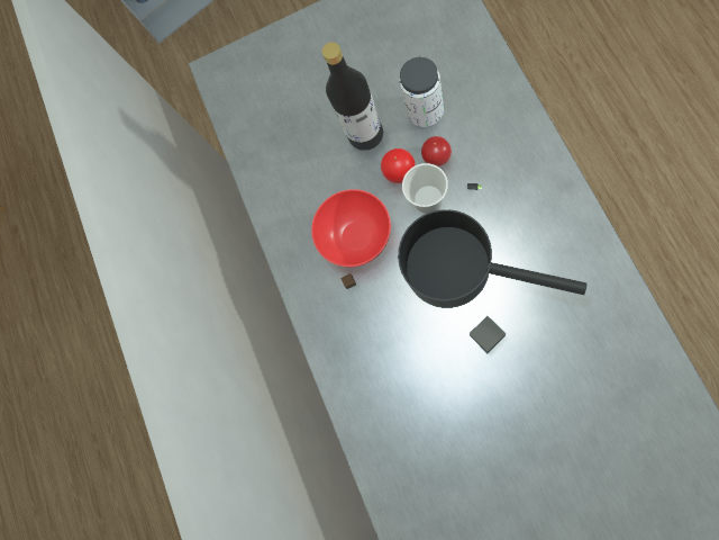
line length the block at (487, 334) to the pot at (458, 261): 6.4 inches
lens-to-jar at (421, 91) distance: 43.8 inches
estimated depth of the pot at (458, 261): 45.9 inches
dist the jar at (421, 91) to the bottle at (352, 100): 5.4 inches
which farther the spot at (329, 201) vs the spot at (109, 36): the spot at (109, 36)
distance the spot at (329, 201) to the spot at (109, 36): 69.6 inches
